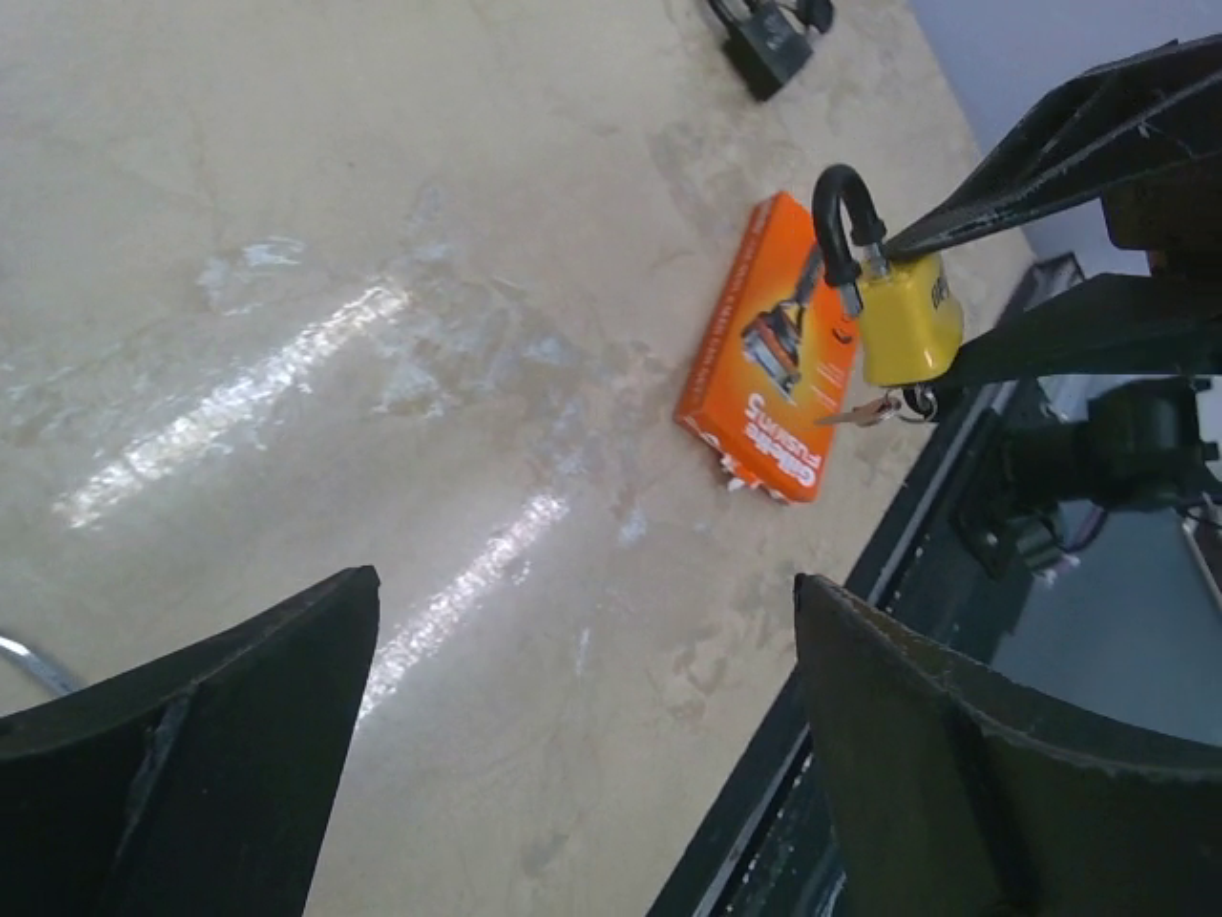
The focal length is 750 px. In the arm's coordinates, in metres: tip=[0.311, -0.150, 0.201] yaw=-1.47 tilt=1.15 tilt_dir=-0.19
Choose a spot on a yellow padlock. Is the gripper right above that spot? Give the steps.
Yellow padlock: at (907, 316)
Going straight down, the gripper lands at: (341, 610)
Error right in the image ≈ 0.116 m
Error up in the image ≈ 0.088 m
Image right, in the arm's axes = (cos(yaw), sin(yaw)) = (cos(-1.47), sin(-1.47)) = (0.101, -0.995)
Image up, in the arm's axes = (-sin(yaw), cos(yaw)) = (0.995, 0.101)
Move = error right · image right + error up · image up = 0.116 · (0.101, -0.995) + 0.088 · (0.995, 0.101) = (0.099, -0.107) m
New position = tip + move = (0.311, -0.150) + (0.099, -0.107) = (0.410, -0.257) m
Distance to move = √(0.099² + (-0.107)²) = 0.146 m
Lined up (within 0.02 m)? 0.146 ≥ 0.02, so no
